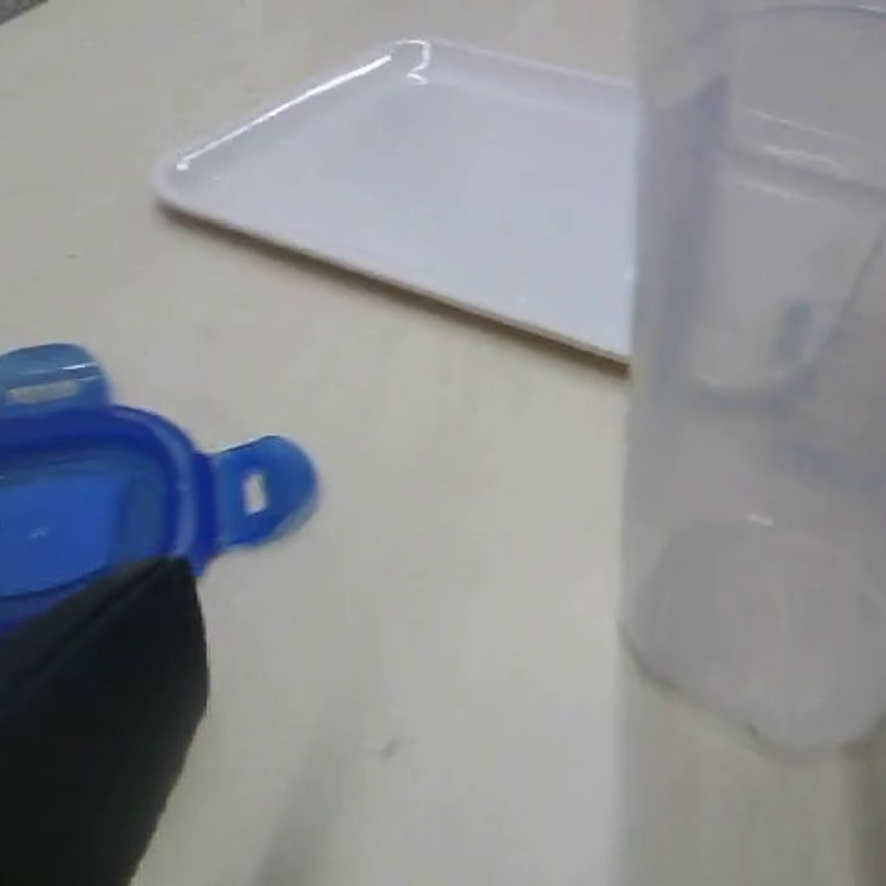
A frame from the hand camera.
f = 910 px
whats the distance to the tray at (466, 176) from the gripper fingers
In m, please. 0.281m
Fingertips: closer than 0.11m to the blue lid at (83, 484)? no
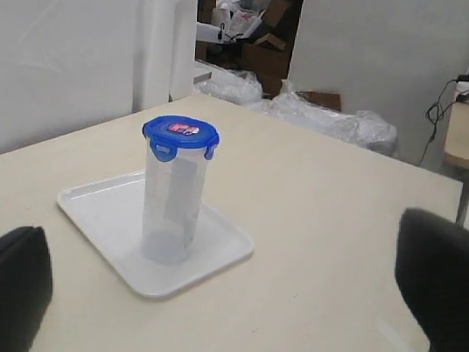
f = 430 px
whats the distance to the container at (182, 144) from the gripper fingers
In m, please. 0.364m
